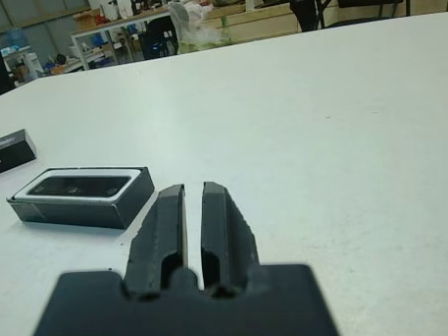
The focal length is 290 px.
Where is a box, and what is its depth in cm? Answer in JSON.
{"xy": [105, 196], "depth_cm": 20.1}
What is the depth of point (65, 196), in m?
0.214
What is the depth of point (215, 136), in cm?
29.1
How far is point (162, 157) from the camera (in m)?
0.279
